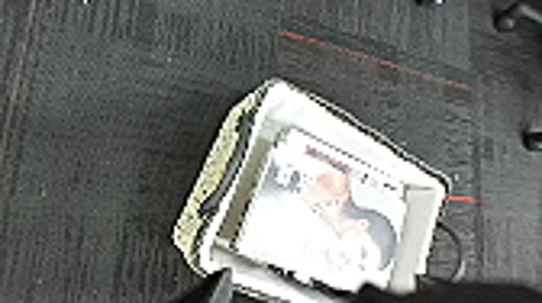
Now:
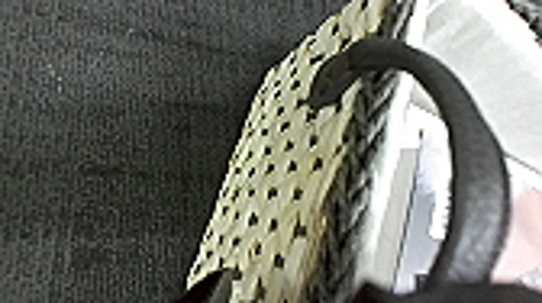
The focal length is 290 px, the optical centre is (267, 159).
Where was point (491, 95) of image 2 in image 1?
[322, 127]
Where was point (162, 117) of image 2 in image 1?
[179, 128]
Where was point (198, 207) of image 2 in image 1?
[193, 172]
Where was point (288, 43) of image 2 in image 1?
[247, 90]
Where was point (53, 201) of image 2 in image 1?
[130, 163]
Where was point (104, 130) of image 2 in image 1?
[153, 133]
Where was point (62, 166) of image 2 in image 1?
[135, 148]
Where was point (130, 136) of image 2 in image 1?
[164, 136]
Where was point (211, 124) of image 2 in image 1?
[202, 132]
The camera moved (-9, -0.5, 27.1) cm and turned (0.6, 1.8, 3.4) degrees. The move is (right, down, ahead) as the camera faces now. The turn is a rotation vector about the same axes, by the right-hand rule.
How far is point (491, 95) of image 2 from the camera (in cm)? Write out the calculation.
Match in image 1: (322, 127)
Lens distortion: small
Without the rotation = (322, 127) rotated by (-0.6, -1.8, -3.4) degrees = (311, 127)
Shift in x = 311 - 491 = -180 px
Pixels from centre = 311 - 267 = 44 px
Depth = (focal length * move right - pixels from centre * move ahead) / shift = (290 * (-9) - 44 * 27.1) / (-180) = (-2610 - 1192.4) / (-180) = -3802.4 / (-180) = 21.1 cm
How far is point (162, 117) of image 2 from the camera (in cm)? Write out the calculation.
Match in image 1: (179, 128)
Lens distortion: small
Without the rotation = (179, 128) rotated by (-0.6, -1.8, -3.4) degrees = (167, 136)
Shift in y = 136 - 117 = 19 px
Pixels from centre = 136 - 159 = -23 px
Depth = (focal length * move down - pixels from centre * move ahead) / shift = (290 * (-0.5) - (-23) * 27.1) / 19 = (-145 - (-623.3)) / 19 = 478.3 / 19 = 25.2 cm
